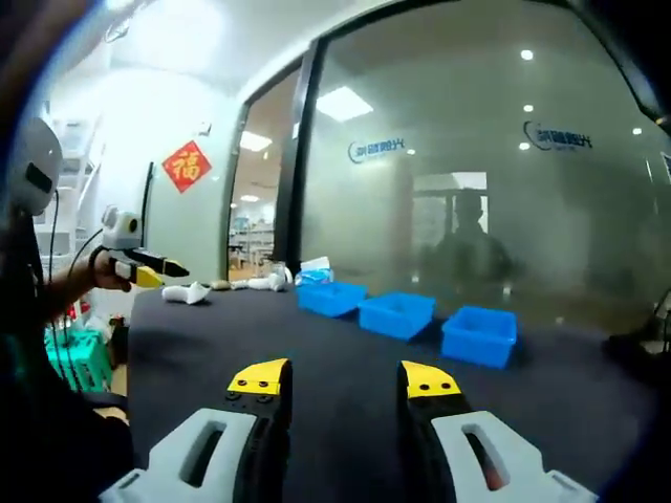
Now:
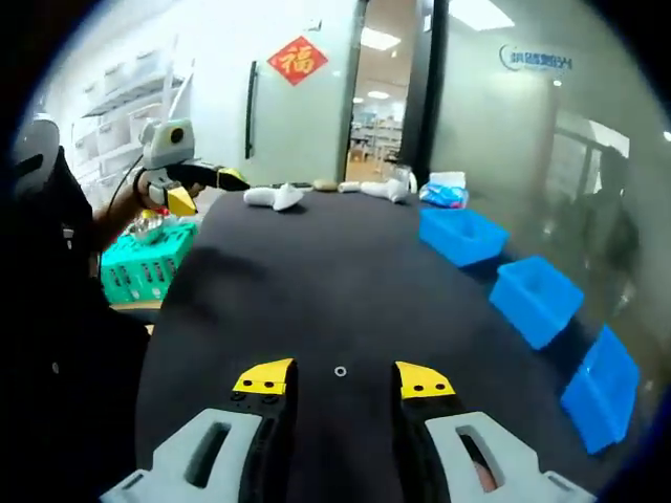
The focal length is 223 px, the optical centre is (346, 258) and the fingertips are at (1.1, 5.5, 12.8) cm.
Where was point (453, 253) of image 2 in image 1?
[327, 309]
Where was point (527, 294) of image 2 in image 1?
[390, 312]
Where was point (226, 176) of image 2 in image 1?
[171, 265]
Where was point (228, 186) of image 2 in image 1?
[172, 273]
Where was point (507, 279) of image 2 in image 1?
[367, 307]
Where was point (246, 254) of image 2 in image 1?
[181, 331]
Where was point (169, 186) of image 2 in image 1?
[135, 264]
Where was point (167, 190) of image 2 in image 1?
[135, 266]
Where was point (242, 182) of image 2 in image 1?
[183, 270]
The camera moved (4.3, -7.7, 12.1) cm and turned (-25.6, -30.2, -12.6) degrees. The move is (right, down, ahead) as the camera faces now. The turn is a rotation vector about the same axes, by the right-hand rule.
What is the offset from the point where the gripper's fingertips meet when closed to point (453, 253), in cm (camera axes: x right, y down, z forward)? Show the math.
Same point in image 1: (327, 309)
Lens distortion: small
With the camera's turn undone = (327, 309) rotated by (25.6, 30.2, 12.6) degrees = (453, 215)
Shift in y = 215 - 253 = -38 px
Pixels from centre = 215 - 258 = -43 px
Depth = (focal length × move down - pixels from centre × move ahead) / shift = (223 × (-7.7) - (-43) × 12.1) / (-38) = (-1717.1 - (-520.3)) / (-38) = -1196.8 / (-38) = 31.5 cm
Right of the camera ≈ 16.5 cm
Down from the camera ≈ -0.9 cm
Offset = (right, down, depth) - fingertips = (16.5, -0.9, 31.5) - (1.1, 5.5, 12.8) = (15.4, -6.4, 18.7) cm
Between the fingers? no
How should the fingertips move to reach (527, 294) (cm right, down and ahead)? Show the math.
Same point in image 1: (390, 312)
Lens distortion: too large to triangulate
Depth by eye ≈ 19.5 cm
Right of the camera ≈ 21.4 cm
Down from the camera ≈ 4.3 cm
Offset = (right, down, depth) - fingertips = (21.4, 4.3, 19.5) - (1.1, 5.5, 12.8) = (20.3, -1.2, 6.7) cm
Between the fingers? no
